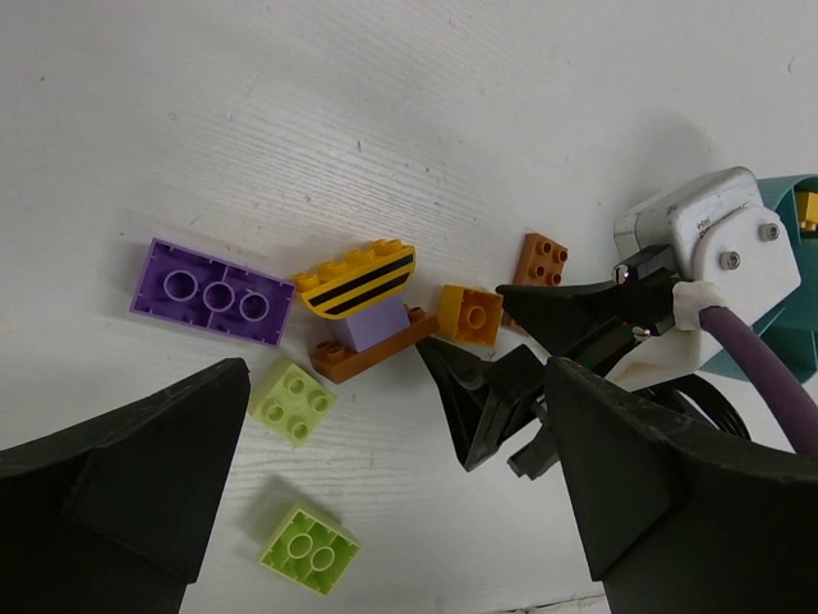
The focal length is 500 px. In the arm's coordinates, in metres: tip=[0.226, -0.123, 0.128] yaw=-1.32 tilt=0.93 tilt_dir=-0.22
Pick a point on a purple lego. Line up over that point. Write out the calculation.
Purple lego: pixel (192, 288)
Where the gripper would land: (278, 328)
Error right in the image ~ -0.042 m
Error up in the image ~ 0.022 m
Image right, in the arm's axes = (cos(yaw), sin(yaw)) = (cos(-1.32), sin(-1.32)) = (0.248, -0.969)
Image up, in the arm's axes = (-sin(yaw), cos(yaw)) = (0.969, 0.248)
Move = error right * image right + error up * image up = -0.042 * (0.248, -0.969) + 0.022 * (0.969, 0.248) = (0.011, 0.046) m
Goal = tip + move = (0.226, -0.123) + (0.011, 0.046) = (0.237, -0.077) m
Length of the move = sqrt(0.011**2 + 0.046**2) = 0.047 m
Lined up already (within 0.02 m)? 0.047 >= 0.02, so no
